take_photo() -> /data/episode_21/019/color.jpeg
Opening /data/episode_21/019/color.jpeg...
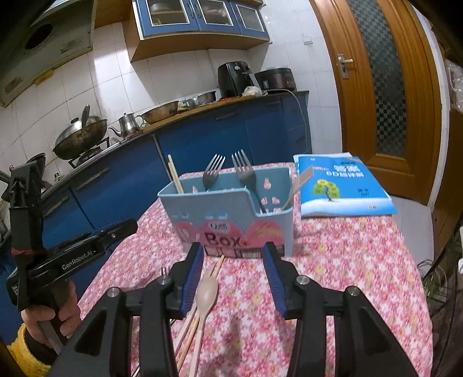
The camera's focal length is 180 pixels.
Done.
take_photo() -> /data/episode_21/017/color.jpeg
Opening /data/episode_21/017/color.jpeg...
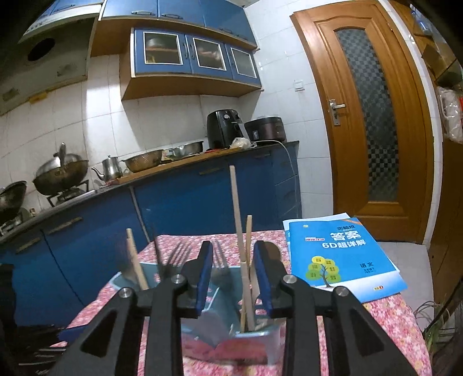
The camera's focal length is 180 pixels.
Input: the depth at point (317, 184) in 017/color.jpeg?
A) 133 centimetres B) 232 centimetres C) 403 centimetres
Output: A)
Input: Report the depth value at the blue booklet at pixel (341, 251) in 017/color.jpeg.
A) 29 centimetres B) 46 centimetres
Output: A)
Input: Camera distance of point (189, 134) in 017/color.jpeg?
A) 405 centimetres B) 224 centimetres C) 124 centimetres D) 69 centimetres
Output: C)
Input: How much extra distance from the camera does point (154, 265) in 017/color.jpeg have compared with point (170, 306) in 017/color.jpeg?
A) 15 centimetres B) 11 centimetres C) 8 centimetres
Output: A)
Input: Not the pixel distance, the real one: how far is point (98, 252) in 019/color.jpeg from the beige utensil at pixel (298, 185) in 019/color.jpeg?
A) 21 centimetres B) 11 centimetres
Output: A)
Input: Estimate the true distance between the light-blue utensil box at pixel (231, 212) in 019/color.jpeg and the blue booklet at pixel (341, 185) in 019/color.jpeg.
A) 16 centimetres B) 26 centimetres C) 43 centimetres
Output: B)
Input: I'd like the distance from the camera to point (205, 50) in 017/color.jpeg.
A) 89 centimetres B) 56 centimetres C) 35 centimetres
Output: A)
